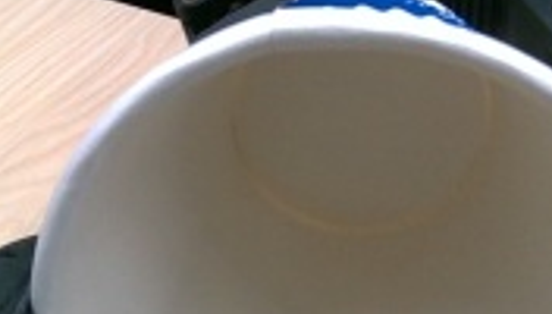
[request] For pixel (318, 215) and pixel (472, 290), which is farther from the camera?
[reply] Pixel (318, 215)
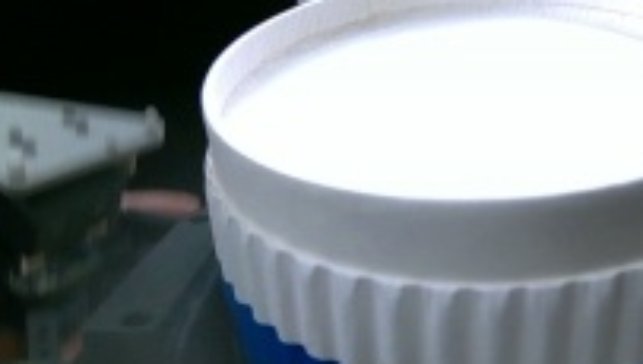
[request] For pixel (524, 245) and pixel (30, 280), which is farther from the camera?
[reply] Pixel (30, 280)
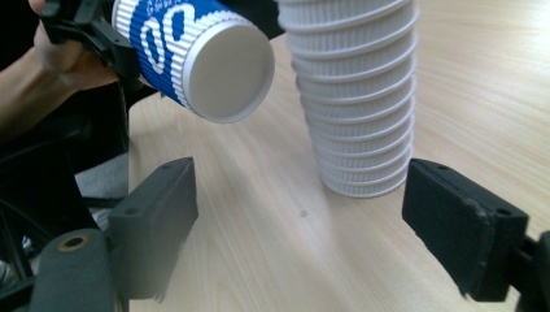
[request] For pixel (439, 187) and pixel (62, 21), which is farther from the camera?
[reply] Pixel (62, 21)
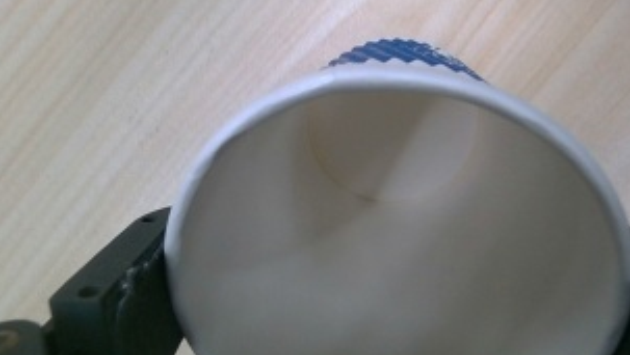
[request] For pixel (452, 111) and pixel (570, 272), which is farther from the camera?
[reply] Pixel (452, 111)
